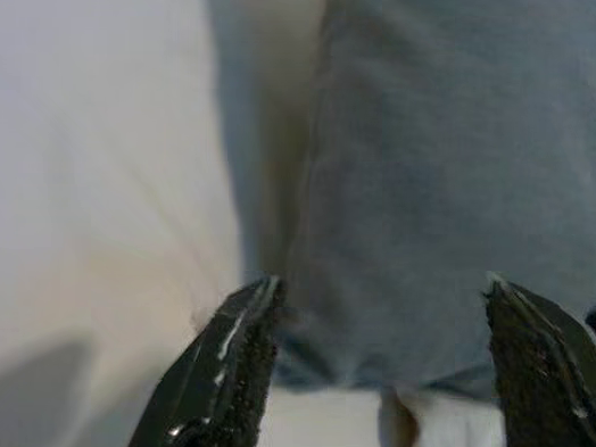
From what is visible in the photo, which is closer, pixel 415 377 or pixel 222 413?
pixel 222 413

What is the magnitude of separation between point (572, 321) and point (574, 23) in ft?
0.488

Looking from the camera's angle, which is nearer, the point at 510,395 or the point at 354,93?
the point at 510,395

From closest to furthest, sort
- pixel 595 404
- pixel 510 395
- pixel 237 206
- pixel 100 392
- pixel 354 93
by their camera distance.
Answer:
pixel 595 404 < pixel 510 395 < pixel 100 392 < pixel 354 93 < pixel 237 206

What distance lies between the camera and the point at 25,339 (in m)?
0.148

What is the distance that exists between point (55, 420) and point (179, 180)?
0.104 m

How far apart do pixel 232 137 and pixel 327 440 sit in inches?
5.87

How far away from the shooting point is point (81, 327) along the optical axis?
6.30 inches

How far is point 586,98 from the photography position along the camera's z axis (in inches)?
7.36

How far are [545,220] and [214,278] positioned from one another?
13.7 centimetres

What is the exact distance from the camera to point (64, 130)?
0.187m

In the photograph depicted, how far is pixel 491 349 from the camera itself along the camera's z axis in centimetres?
10.8

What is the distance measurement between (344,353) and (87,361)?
91 mm

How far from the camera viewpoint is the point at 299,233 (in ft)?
0.648

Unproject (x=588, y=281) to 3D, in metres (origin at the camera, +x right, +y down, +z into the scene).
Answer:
(0.123, 0.025, 0.193)

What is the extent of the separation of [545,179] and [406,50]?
7.5 cm

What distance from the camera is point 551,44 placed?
179mm

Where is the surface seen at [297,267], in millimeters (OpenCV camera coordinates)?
(0, 18, 191)

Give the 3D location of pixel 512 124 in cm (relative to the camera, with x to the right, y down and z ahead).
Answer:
(8.3, -3.8, 17.5)

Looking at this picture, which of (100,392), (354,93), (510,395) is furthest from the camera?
(354,93)

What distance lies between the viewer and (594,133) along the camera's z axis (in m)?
0.190

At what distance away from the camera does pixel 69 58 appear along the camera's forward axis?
0.204 m

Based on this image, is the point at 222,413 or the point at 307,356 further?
the point at 307,356
